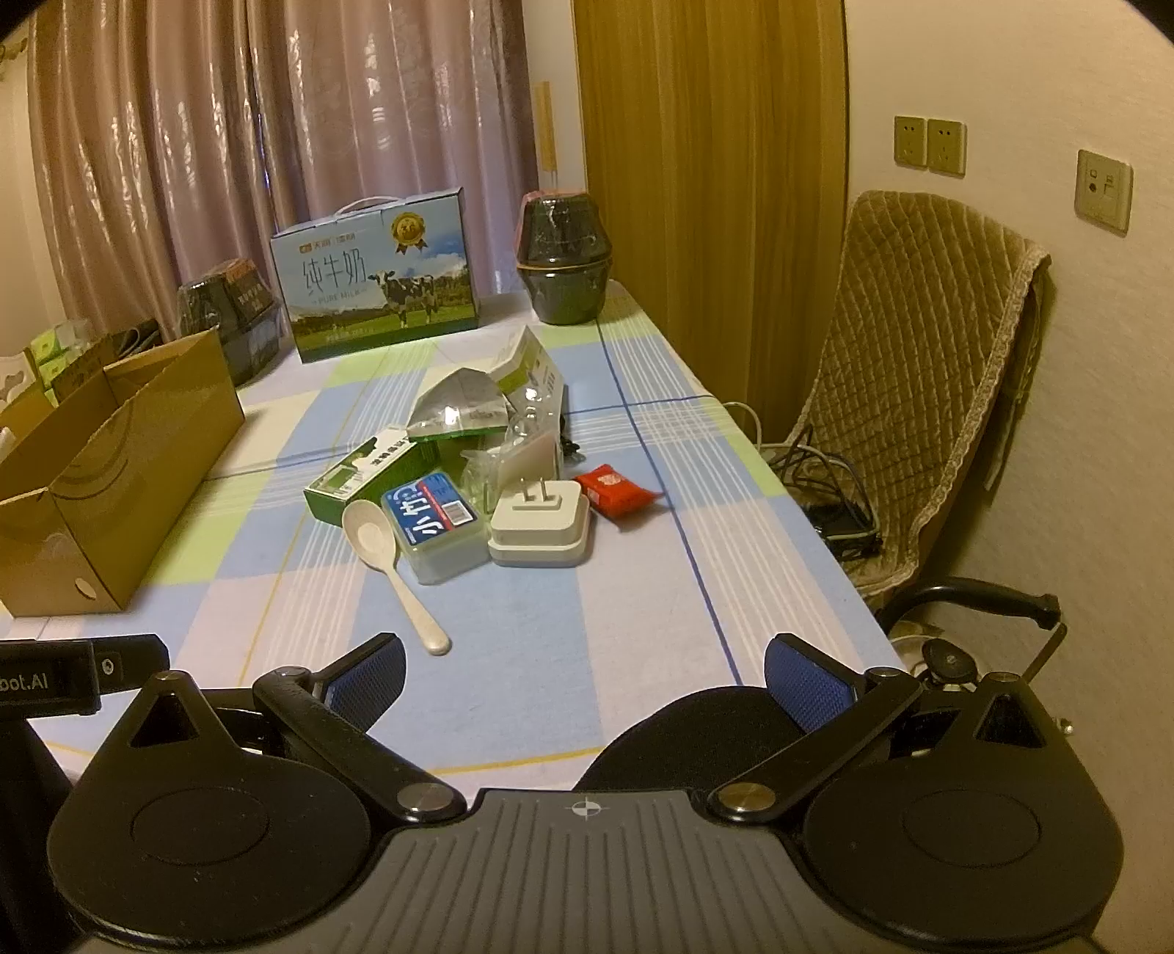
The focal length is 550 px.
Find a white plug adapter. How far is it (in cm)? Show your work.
Pixel: (539, 525)
Endpoints: (489, 523), (591, 523)
Apparent size = 591 - 489 = 102 px
Physical size ~ 6.7 cm
Depth = focal length * physical size / apparent size = 550 * 6.7 / 102 = 36.1 cm
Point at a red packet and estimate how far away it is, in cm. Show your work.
Pixel: (616, 492)
Endpoints: (577, 475), (643, 511)
Apparent size = sqrt((643 - 577)**2 + (511 - 475)**2) = 75 px
Physical size ~ 5.4 cm
Depth = focal length * physical size / apparent size = 550 * 5.4 / 75 = 39.6 cm
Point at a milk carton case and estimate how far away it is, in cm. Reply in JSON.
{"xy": [378, 275], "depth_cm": 66.6}
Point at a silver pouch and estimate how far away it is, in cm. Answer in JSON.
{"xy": [459, 400], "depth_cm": 43.5}
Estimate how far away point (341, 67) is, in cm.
112.6
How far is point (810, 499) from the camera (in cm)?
86.9
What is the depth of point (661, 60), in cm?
66.1
